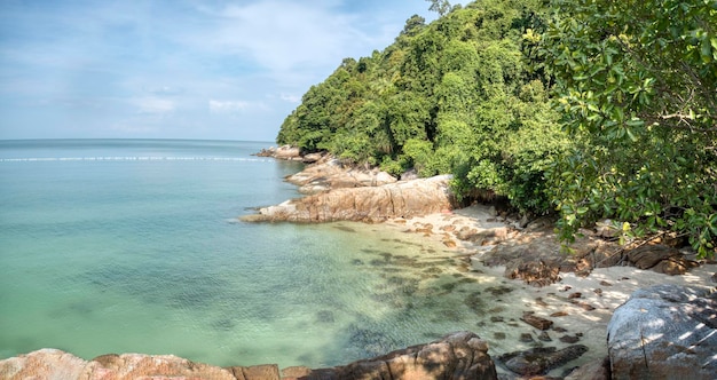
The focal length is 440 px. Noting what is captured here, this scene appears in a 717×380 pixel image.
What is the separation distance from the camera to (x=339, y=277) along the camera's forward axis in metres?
20.3

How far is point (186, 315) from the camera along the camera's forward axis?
1662 cm

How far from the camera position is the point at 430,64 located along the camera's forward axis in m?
54.9

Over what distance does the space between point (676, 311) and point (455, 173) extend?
24025 millimetres

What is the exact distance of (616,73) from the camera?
6422mm

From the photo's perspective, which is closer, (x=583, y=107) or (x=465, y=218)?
(x=583, y=107)

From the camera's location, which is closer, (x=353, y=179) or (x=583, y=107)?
(x=583, y=107)

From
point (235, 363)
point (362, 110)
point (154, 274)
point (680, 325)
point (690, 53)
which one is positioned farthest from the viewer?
point (362, 110)

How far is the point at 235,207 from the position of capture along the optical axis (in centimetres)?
4034

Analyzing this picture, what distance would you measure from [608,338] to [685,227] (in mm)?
3185

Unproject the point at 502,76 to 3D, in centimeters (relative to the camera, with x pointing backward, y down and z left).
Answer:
(-5175, -1348, -1700)

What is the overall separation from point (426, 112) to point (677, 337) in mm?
43224

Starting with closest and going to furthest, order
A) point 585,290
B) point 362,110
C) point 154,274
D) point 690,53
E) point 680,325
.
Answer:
point 690,53, point 680,325, point 585,290, point 154,274, point 362,110

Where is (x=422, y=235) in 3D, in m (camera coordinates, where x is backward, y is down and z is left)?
(-27.66, 2.86, -4.02)

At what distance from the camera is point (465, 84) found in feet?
167

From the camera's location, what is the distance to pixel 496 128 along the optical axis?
29.2 m

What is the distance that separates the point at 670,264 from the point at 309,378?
14438 millimetres

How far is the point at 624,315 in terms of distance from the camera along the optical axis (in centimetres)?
928

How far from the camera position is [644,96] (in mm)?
6137

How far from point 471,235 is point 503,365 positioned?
14.9 m

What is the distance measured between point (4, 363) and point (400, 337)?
32.6 ft

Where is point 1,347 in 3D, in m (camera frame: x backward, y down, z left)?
(-14.23, 5.12, 11.60)

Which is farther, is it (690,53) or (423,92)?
(423,92)
